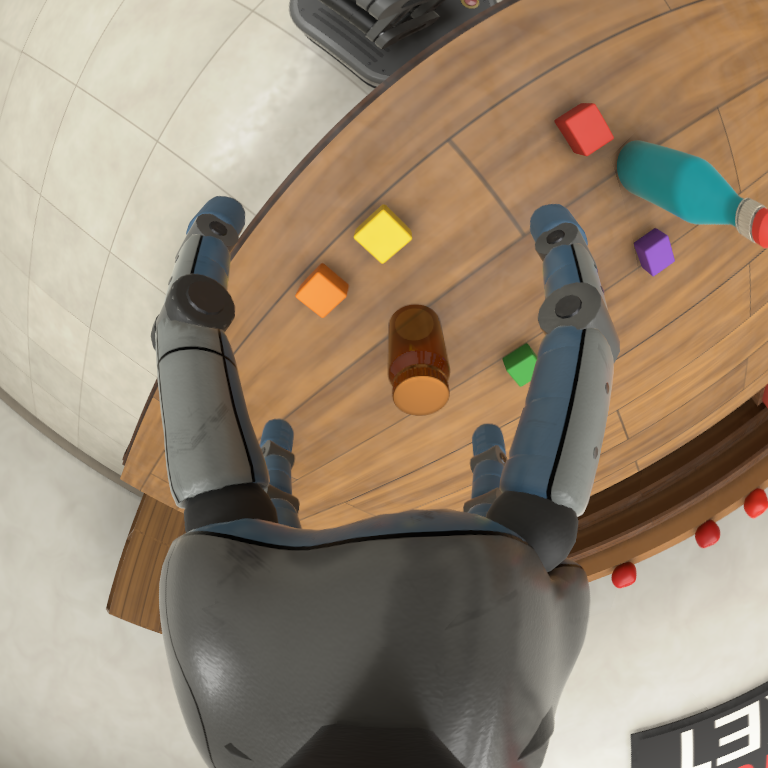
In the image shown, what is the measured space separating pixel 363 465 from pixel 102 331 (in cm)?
181.1

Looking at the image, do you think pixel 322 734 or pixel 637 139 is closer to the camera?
pixel 322 734

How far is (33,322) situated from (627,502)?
388.0 centimetres

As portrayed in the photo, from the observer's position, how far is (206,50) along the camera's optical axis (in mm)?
612

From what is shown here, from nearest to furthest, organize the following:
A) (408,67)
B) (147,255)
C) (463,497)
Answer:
(408,67) < (463,497) < (147,255)

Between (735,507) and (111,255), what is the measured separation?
357.8 centimetres

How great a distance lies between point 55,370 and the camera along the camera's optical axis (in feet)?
5.38

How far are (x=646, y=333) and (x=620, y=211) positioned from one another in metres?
0.22

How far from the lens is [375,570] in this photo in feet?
0.10

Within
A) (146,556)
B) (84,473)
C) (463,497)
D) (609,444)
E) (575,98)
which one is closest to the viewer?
(575,98)

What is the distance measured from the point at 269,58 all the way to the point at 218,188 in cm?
52.3

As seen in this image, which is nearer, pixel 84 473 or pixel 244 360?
pixel 244 360

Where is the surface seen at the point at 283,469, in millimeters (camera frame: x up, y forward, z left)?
(-35, 131, 41)

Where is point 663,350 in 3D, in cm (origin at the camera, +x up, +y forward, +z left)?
(5.8, 43.8, -48.5)

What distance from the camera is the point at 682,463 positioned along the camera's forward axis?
1364 millimetres

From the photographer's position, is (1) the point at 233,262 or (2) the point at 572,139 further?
(1) the point at 233,262

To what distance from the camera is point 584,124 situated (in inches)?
8.54

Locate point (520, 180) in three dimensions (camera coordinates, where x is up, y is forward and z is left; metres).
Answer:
(0.219, 0.294, -0.147)

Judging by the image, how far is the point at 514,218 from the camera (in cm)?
32.5

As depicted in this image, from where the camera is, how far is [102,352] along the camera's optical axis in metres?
1.54

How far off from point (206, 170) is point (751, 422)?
9.220 feet

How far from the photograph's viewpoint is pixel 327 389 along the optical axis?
51.5 cm

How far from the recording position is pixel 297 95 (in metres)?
0.79
